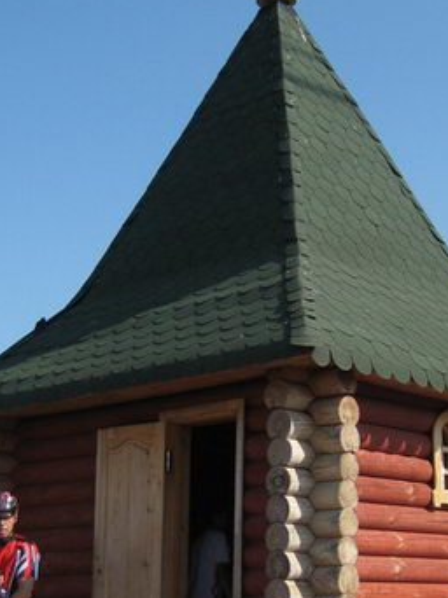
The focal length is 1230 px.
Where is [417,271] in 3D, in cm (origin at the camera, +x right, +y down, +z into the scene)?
(182, -26, 1163)

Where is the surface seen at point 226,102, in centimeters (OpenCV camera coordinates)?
(3, -196, 1228)

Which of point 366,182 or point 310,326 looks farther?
point 366,182

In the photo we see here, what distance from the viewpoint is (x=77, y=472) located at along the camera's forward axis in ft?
35.0

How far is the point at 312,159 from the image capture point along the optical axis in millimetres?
11178

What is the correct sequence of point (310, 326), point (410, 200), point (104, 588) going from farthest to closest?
point (410, 200)
point (104, 588)
point (310, 326)

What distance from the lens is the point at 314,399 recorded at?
8957 mm

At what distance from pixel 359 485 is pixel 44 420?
3.26 m

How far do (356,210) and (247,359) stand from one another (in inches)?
122

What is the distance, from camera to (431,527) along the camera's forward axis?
980cm

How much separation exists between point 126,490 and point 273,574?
1.98m

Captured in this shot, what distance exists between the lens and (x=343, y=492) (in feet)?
28.4

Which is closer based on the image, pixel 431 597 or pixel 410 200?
pixel 431 597

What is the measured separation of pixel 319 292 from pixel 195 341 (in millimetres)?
1001

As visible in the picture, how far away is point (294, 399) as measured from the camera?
28.9ft

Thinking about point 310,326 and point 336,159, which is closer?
point 310,326

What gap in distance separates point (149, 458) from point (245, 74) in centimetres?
426

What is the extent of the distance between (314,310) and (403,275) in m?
2.75

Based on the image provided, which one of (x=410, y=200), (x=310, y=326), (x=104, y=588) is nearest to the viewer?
(x=310, y=326)

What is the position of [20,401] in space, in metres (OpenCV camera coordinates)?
(-1.71, 0.86, 10.25)

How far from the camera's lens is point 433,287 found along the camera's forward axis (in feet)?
38.3

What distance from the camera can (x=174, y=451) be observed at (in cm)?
1001

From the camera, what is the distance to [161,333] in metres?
9.80
